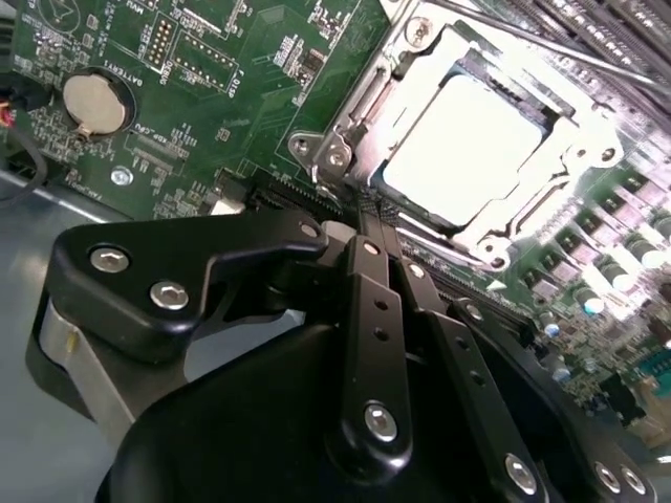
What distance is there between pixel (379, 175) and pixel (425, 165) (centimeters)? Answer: 1.6 centimeters
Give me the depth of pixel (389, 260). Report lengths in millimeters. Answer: 125 millimeters
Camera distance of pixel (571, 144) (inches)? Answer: 5.6 inches
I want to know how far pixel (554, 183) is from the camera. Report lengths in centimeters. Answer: 14.9 centimeters
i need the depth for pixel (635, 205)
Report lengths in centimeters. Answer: 15.6 centimeters
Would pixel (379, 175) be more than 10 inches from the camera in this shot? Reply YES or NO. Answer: NO
